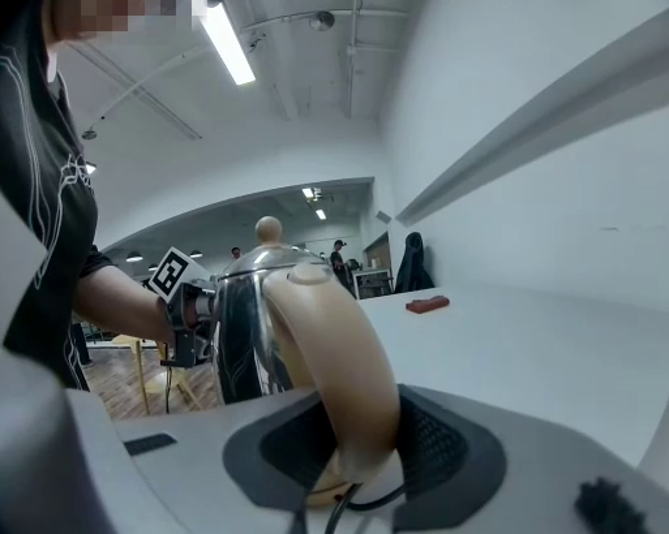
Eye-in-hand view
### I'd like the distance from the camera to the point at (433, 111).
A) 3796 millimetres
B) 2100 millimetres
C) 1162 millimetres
C

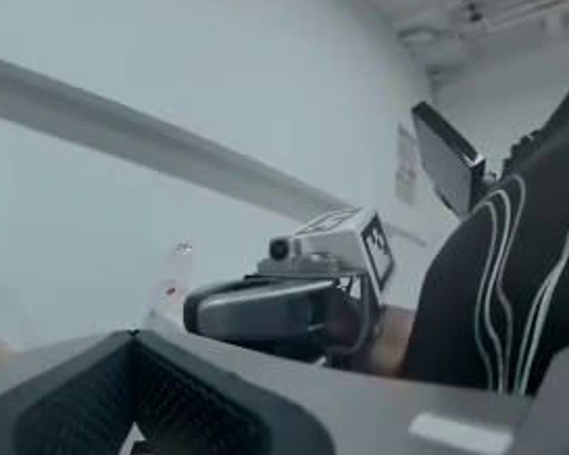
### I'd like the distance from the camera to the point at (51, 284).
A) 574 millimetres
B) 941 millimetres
B

